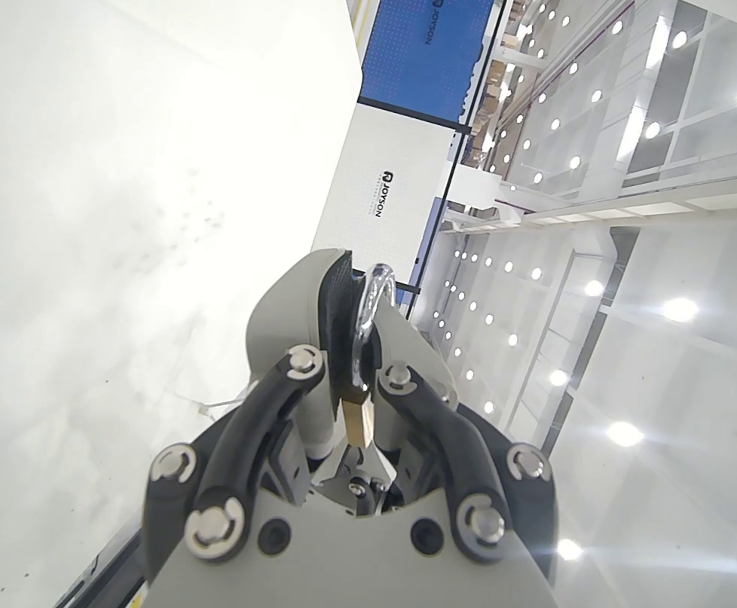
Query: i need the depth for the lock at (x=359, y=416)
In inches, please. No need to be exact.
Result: approx. 5 inches
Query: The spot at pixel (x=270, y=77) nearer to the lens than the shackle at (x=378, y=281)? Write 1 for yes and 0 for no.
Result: 0
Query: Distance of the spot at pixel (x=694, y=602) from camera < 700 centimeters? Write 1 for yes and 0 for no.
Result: 1
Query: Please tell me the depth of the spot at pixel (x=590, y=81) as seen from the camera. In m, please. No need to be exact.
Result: approx. 4.92 meters
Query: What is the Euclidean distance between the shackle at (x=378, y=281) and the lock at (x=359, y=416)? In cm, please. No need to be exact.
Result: approx. 5 centimeters
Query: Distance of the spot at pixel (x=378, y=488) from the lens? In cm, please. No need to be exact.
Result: approx. 22 centimeters
